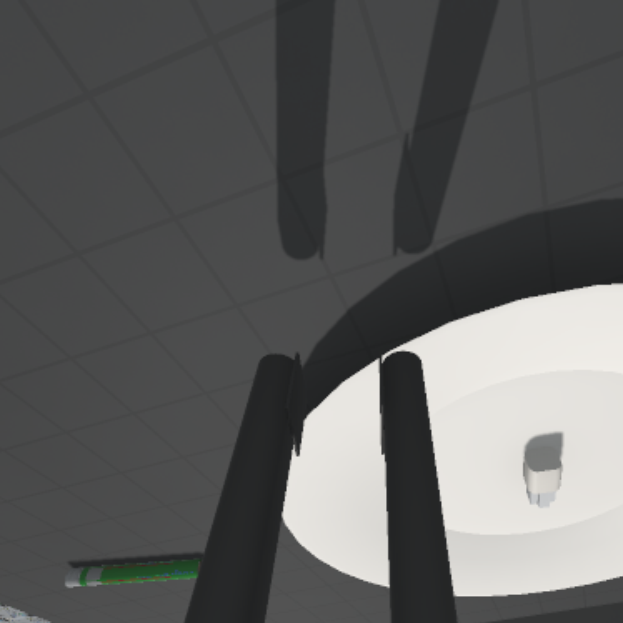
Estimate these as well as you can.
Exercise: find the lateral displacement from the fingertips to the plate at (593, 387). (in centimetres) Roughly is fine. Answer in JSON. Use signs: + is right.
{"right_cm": 10}

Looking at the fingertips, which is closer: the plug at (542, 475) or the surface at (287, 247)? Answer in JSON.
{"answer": "surface at (287, 247)"}

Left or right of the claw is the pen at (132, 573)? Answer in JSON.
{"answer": "left"}

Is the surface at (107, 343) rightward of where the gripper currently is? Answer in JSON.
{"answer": false}

